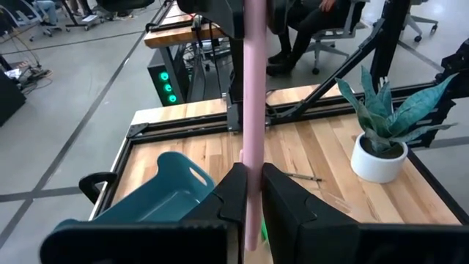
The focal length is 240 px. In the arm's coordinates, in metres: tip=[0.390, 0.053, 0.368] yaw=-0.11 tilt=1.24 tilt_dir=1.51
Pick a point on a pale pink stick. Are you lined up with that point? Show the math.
Pale pink stick: at (253, 98)
Spot straight below the gripper: (258, 175)
Offset right in the image: about 0.002 m
Offset up in the image: about 0.008 m
Image right, in the arm's axes = (cos(yaw), sin(yaw)) = (cos(-0.11), sin(-0.11)) = (0.994, -0.110)
Image up, in the arm's axes = (-sin(yaw), cos(yaw)) = (0.110, 0.994)
Move = offset right * image right + offset up * image up = 0.002 * (0.994, -0.110) + 0.008 * (0.110, 0.994) = (0.003, 0.008) m
Goal = tip + move = (0.390, 0.053) + (0.003, 0.008) = (0.393, 0.061) m
Distance to move = sqrt(0.003^2 + 0.008^2) = 0.009 m
Lined up (within 0.02 m)? 0.009 < 0.02, so yes
